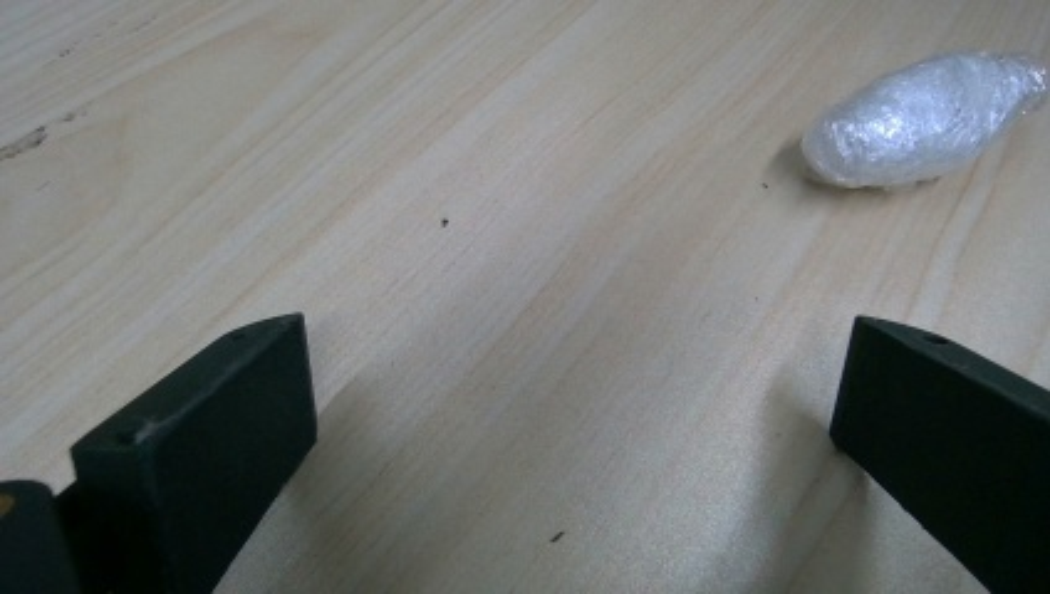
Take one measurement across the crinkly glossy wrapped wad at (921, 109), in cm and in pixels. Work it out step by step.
Physical span ≈ 2.4 cm
Opposite edges: (900, 70), (955, 170)
Span in pixels = √((955 − 900)² + (170 − 70)²) = 114 px
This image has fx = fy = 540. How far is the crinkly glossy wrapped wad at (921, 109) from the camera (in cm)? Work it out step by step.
Depth = focal length × physical span / span in pixels = 540 × 2.4 / 114 = 11.4 cm
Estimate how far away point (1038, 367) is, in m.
0.102
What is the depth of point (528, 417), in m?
0.099
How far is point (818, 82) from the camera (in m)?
0.137
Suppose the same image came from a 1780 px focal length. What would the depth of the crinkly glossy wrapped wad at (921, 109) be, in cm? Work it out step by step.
Depth = focal length × physical span / span in pixels = 1780 × 2.4 / 114 = 37.5 cm
